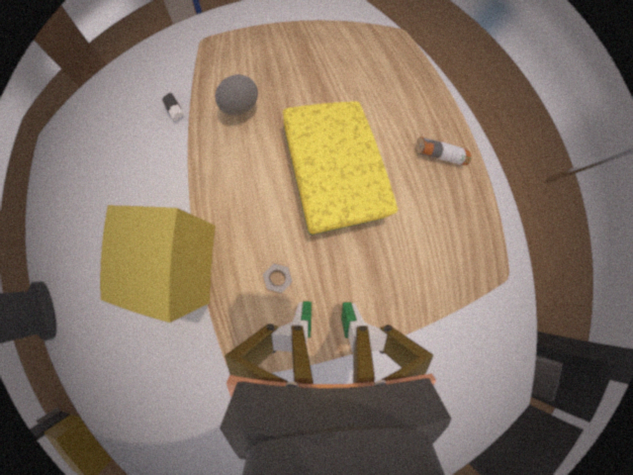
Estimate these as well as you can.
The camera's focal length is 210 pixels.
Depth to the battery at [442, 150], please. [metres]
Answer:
0.173
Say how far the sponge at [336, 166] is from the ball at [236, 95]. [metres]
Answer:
0.103
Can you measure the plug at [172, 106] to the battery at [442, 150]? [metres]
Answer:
0.276
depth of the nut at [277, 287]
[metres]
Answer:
0.151
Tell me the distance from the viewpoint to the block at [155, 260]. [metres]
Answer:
0.094
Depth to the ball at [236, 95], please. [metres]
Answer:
0.140
